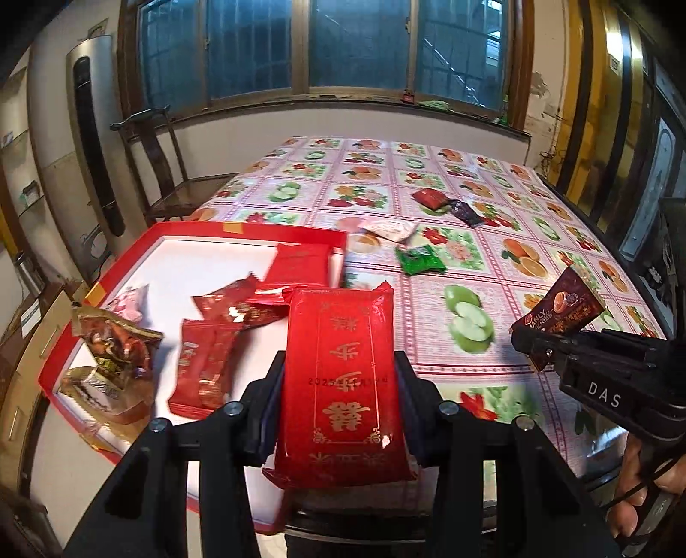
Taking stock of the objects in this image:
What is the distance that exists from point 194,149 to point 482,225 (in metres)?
1.73

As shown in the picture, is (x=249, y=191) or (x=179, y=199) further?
(x=179, y=199)

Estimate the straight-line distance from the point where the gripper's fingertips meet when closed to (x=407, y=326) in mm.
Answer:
107

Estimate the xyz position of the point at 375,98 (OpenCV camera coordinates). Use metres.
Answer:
(0.190, -1.050, 1.173)

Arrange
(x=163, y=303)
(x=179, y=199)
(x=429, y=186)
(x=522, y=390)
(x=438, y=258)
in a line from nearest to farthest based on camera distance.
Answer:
(x=522, y=390) < (x=163, y=303) < (x=438, y=258) < (x=429, y=186) < (x=179, y=199)

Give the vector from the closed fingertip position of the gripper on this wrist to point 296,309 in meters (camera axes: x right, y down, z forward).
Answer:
(-0.020, -0.025, -0.008)

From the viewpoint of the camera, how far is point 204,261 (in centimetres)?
27.0

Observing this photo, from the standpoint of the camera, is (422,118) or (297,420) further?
(422,118)

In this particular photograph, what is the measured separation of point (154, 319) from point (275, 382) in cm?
18.9

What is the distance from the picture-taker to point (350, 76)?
1157 mm

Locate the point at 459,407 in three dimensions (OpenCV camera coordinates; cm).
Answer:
(3.9, 3.9, 7.4)

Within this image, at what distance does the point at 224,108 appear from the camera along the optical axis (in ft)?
3.90

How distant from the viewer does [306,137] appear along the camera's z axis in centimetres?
75.2

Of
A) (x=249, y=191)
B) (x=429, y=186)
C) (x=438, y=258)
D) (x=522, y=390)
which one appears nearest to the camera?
(x=522, y=390)

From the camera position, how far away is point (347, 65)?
3.643ft

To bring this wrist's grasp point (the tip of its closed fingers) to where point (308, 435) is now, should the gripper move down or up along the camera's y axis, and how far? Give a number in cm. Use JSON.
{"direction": "down", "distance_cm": 1.9}

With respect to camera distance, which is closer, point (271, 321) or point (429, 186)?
point (271, 321)

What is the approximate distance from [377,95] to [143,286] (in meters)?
1.52

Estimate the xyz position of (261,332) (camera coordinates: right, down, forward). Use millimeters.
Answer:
(-63, 35, 200)

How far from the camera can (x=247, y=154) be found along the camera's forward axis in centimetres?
137.8

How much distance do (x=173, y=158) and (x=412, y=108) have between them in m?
1.44

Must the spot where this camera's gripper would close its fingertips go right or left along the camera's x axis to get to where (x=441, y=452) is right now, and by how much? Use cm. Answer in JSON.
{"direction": "right", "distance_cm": 3.0}

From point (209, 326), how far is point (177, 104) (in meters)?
2.00

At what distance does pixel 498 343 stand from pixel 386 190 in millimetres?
329

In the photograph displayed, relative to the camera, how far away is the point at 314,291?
130 millimetres

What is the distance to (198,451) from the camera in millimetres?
61

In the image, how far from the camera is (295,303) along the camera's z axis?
12.5 centimetres
